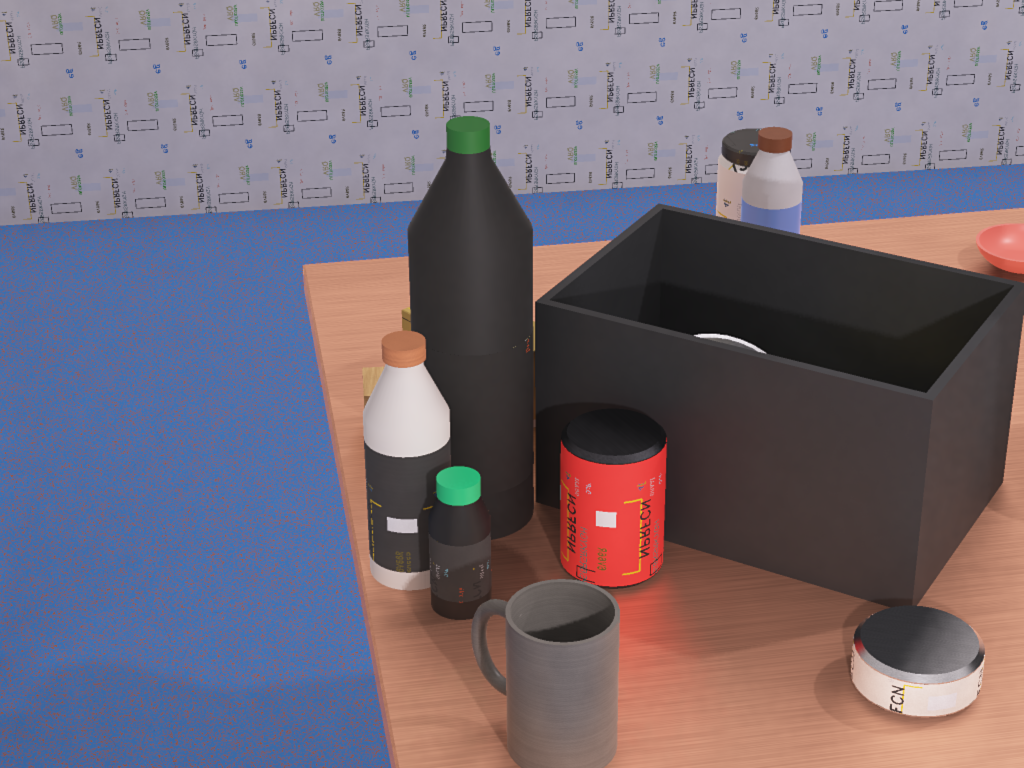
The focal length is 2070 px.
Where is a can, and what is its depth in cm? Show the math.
Location: (917, 661)
Opposite edges: (852, 656), (982, 667)
Span in the image = sqrt((982 - 852)^2 + (667 - 656)^2) = 130 px
Actual span: about 8.3 cm
Distance = focal length * actual span / span in the image = 2070 * 8.3 / 130 = 132.2 cm
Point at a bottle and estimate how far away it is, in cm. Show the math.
Location: (403, 462)
Opposite edges: (403, 331), (411, 589)
Span in the image = sqrt((411 - 403)^2 + (589 - 331)^2) = 258 px
Actual span: about 19.0 cm
Distance = focal length * actual span / span in the image = 2070 * 19.0 / 258 = 152.4 cm
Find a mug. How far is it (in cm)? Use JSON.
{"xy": [556, 676], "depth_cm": 125.3}
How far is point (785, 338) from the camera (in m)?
1.630
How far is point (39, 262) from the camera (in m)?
3.764
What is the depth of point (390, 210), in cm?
395.4
